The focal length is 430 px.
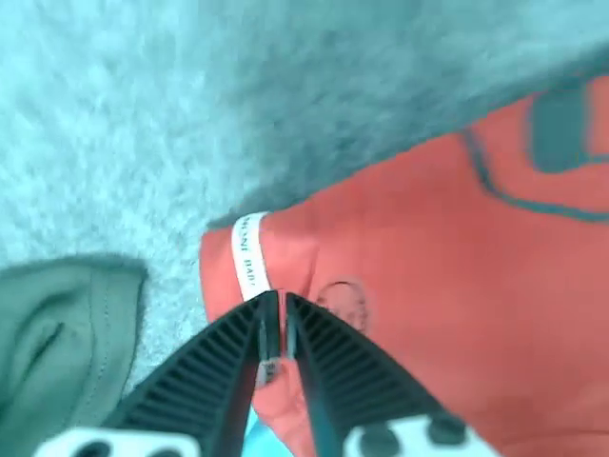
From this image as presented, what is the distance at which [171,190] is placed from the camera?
17.8 cm

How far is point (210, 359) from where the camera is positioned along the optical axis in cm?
10.0

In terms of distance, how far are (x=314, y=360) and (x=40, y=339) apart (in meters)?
0.148

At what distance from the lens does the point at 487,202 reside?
0.517 feet

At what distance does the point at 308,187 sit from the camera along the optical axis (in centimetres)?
17.7

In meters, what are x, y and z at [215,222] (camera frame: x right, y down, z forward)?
(-0.034, -0.002, 0.184)

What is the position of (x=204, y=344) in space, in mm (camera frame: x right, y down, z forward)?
(-23, 29, 106)

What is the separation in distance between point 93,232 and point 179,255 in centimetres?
3.7

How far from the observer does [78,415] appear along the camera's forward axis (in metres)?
0.199

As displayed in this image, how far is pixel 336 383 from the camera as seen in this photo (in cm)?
9.2

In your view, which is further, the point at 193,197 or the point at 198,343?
the point at 193,197

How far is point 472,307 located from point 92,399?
0.168 meters

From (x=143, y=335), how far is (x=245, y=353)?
114 mm

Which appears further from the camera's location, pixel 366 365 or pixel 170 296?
pixel 170 296

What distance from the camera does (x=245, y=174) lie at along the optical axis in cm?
17.4

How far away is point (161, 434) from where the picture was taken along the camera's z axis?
7.9cm

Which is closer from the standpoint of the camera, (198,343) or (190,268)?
(198,343)

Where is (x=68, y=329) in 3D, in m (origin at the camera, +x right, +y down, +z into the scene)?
(-0.099, 0.045, 0.189)

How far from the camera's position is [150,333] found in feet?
0.656
